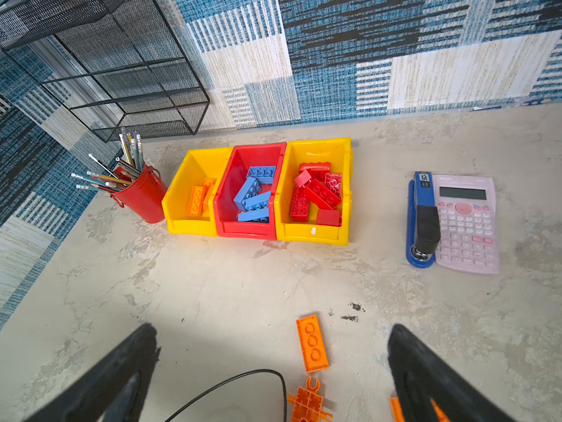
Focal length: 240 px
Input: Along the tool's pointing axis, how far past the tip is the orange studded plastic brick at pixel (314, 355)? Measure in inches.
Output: 5.7 in.
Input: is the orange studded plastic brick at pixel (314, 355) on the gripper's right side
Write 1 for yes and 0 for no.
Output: 1
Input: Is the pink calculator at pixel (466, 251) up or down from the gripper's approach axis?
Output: In gripper coordinates, the vertical direction toward the pink calculator at pixel (466, 251) is down.
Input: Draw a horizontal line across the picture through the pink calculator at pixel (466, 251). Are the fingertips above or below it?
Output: In the picture, the fingertips are below the pink calculator at pixel (466, 251).
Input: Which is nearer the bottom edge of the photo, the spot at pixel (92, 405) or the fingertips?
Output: The spot at pixel (92, 405) is closer to the bottom edge than the fingertips.
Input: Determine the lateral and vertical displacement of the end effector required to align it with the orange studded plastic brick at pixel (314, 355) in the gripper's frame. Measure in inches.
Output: It's 2.4 in to the right and 9.0 in down.
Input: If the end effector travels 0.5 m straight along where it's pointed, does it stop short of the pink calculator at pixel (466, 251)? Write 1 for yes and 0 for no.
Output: 0
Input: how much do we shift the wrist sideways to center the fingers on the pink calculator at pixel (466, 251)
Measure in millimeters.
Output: 281 mm to the right or so.
